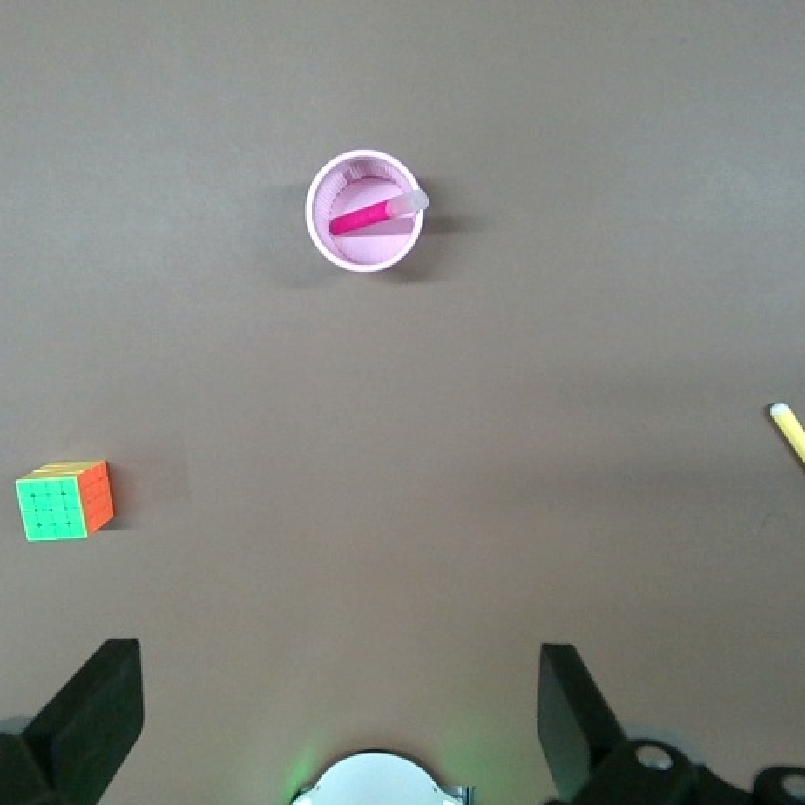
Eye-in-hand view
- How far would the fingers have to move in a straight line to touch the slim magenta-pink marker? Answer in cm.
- 41.1cm
